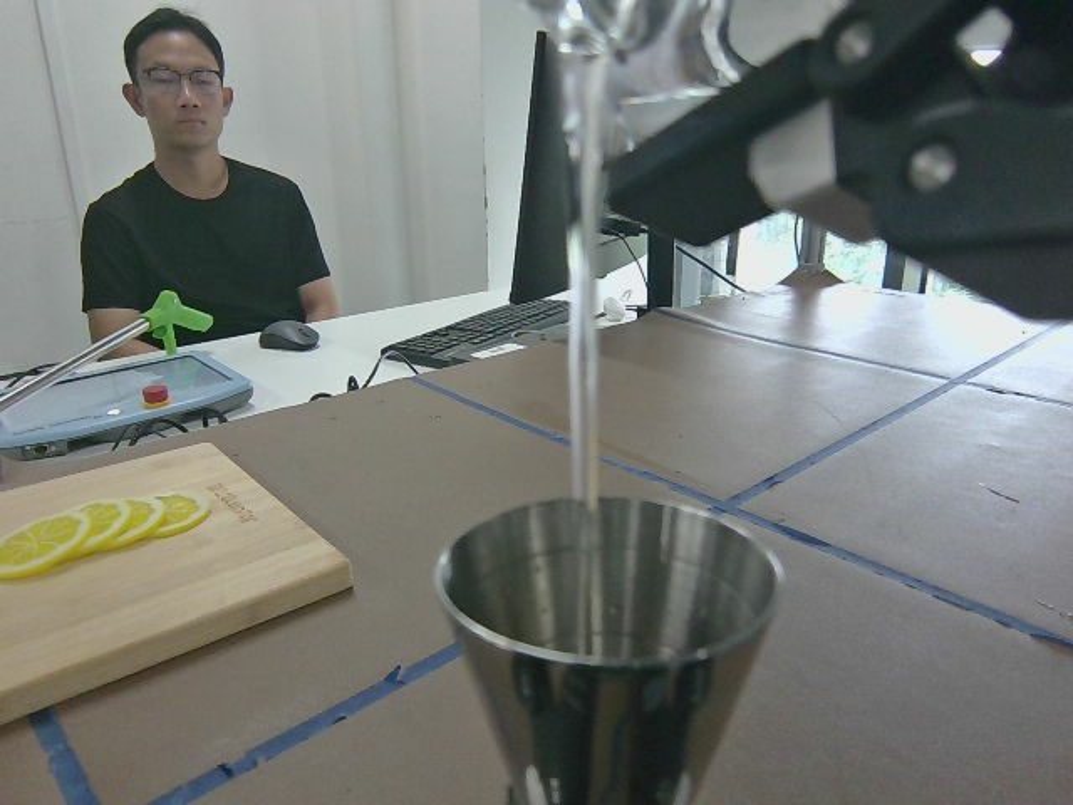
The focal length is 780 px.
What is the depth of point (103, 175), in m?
2.259
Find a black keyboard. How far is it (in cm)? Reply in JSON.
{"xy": [448, 344], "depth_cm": 125.5}
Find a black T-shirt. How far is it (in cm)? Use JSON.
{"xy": [237, 252], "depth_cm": 162.7}
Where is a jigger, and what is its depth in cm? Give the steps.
Position in the image: (609, 703)
Edge pixels: (463, 651), (755, 651)
Size in the image = 755 − 463 = 292 px
True size ≈ 6.4 cm
Distance from the camera = focal length × true size ÷ size in the image = 780 × 6.4 ÷ 292 = 17.1 cm
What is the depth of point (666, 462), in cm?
61.4
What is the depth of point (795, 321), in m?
1.042
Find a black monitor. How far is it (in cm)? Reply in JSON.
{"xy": [542, 272], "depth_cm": 101.5}
